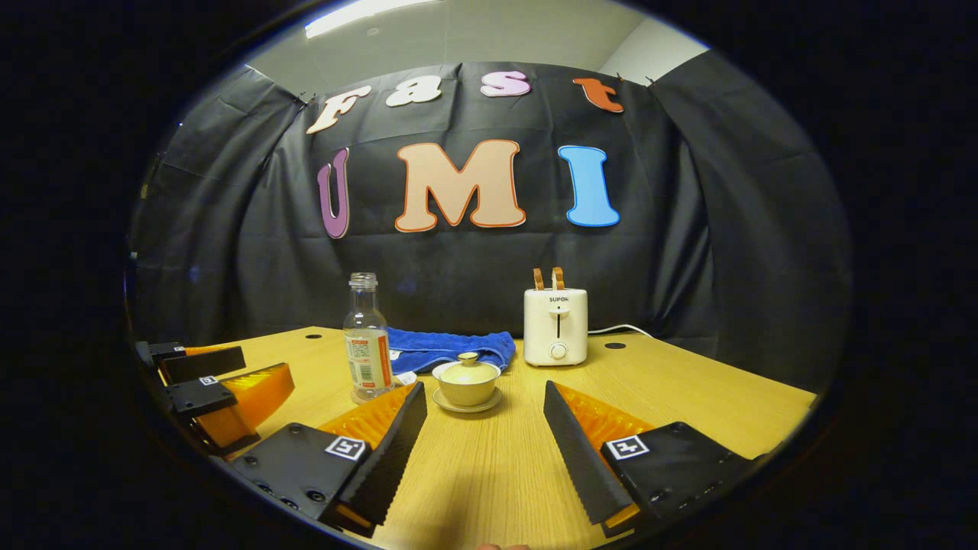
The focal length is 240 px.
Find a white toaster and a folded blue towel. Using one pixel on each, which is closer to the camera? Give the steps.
White toaster: pixel (555, 325), depth ≈ 44.1 cm
Folded blue towel: pixel (451, 347), depth ≈ 48.8 cm
Compare the depths: 44.1 < 48.8
Closer to the camera: white toaster
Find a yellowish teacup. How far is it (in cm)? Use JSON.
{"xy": [467, 381], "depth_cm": 27.5}
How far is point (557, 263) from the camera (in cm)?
66.1
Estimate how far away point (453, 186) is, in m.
0.636
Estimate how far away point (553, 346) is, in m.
0.437
